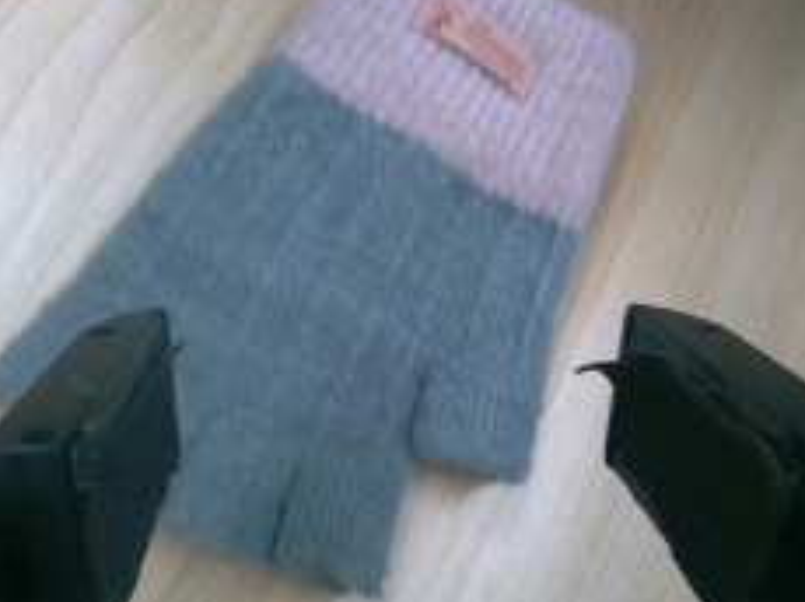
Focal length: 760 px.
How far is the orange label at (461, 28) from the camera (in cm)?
22.3
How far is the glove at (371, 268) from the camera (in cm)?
19.3
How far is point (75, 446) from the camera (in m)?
0.074
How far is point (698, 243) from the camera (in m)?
0.223
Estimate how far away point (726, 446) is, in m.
0.080
